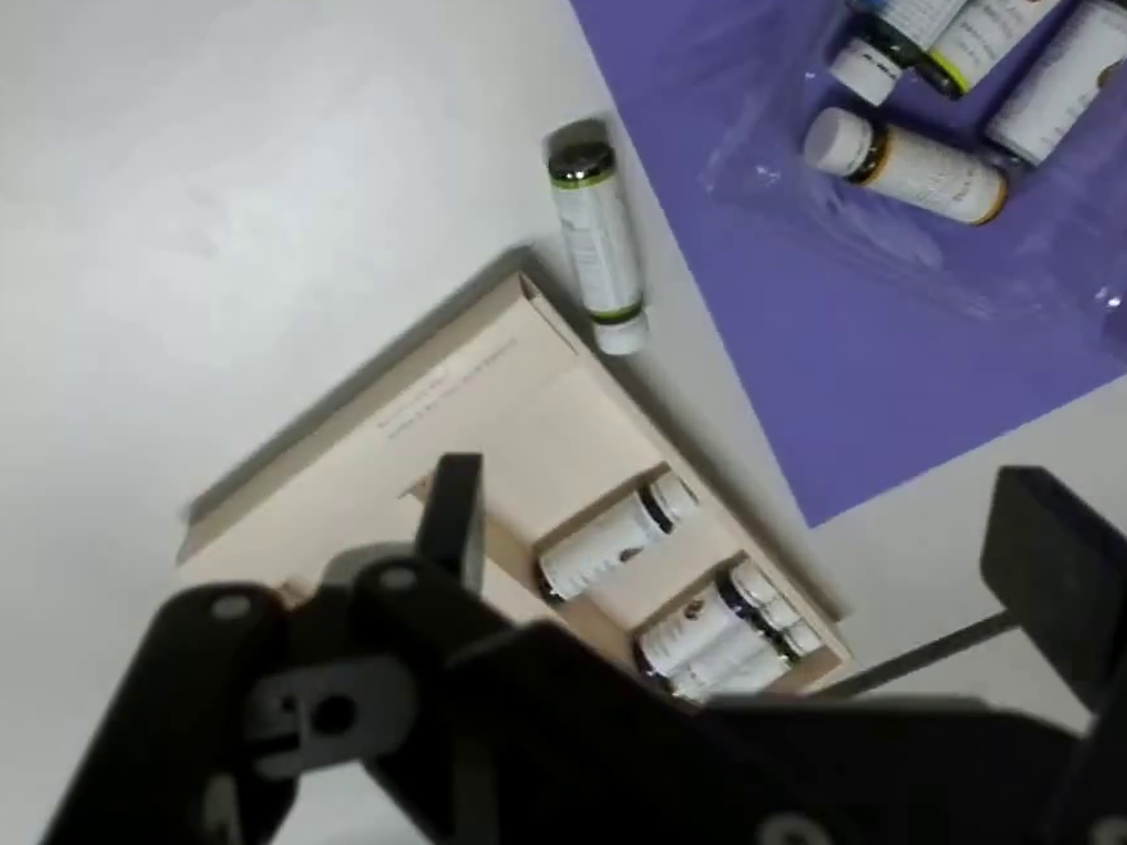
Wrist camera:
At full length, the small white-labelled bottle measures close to 8.8 centimeters.
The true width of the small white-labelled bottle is 2.5 centimeters.
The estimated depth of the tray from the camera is 35.7 centimeters.
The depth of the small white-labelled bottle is 33.3 centimeters.
